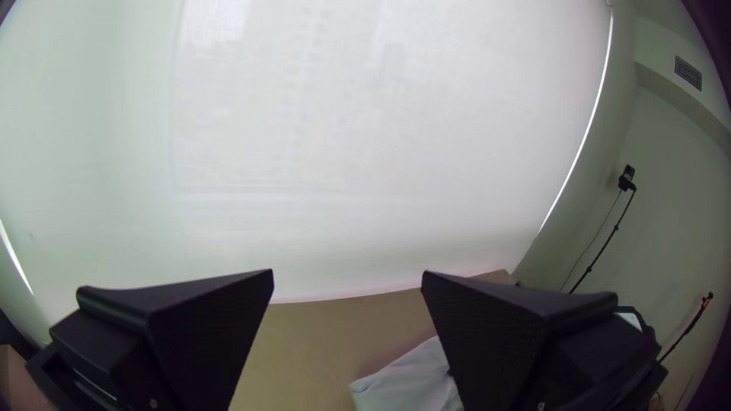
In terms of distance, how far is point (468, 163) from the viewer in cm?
54.6

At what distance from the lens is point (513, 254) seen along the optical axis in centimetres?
93.2

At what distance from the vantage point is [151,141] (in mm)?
304

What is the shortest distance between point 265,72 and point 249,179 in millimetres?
172

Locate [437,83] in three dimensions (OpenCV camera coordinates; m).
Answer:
(0.157, -0.222, 0.410)

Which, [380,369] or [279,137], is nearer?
[279,137]

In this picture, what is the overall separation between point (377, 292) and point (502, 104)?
21.93 inches

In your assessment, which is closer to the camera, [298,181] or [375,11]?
[375,11]

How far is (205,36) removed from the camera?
253mm

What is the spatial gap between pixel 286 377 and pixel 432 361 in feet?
1.02

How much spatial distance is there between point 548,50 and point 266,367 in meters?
0.96

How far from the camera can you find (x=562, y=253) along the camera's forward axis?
1305mm

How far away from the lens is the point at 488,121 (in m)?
0.50

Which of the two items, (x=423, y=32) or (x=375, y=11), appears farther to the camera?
(x=423, y=32)

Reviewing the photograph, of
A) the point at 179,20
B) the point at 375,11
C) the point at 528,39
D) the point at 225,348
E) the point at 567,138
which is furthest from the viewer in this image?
the point at 567,138

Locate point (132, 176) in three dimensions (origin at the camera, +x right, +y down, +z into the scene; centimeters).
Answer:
(-35.1, -5.3, 31.7)

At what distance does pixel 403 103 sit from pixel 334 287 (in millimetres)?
445

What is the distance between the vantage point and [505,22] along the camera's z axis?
0.36 m

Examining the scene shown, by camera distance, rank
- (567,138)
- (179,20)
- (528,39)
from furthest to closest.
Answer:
(567,138), (528,39), (179,20)

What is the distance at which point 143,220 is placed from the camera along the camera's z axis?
366 mm

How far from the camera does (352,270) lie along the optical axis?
611 mm

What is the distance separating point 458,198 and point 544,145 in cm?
37.1

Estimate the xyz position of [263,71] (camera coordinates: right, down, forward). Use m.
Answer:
(-0.117, -0.189, 0.315)
